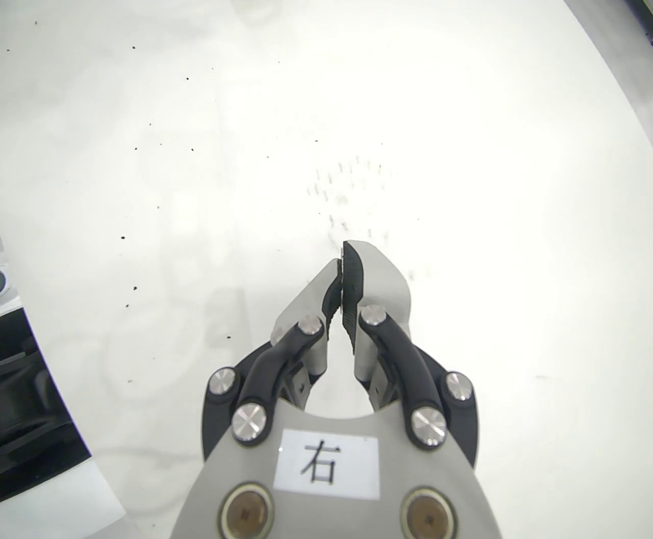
Between the spot at (405,165) and the spot at (488,10), the greater distance from the camera belongs to the spot at (488,10).
The distance from the camera to the spot at (563,480) is 0.173 m.
In this image, the depth of the spot at (349,233) is roughly 0.170 m.
The camera's distance to the spot at (108,94) comes out to 0.161 m.
The camera is separated from the spot at (232,178) by 0.166 m.
The distance between the lens and the spot at (166,501) is 0.141 m.
